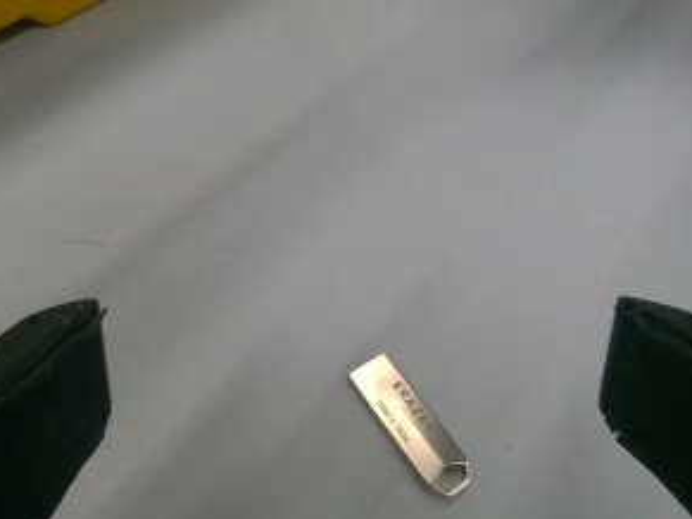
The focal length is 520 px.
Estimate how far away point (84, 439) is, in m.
0.083
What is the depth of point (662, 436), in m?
0.069
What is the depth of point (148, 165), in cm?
17.2
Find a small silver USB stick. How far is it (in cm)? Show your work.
Pixel: (407, 422)
Edge pixels: (363, 362), (461, 491)
Size in pixels = √((461 - 363)² + (491 - 362)²) = 162 px
Actual size ≈ 3.9 cm
Distance = focal length × actual size / size in pixels = 520 × 3.9 / 162 = 12.5 cm
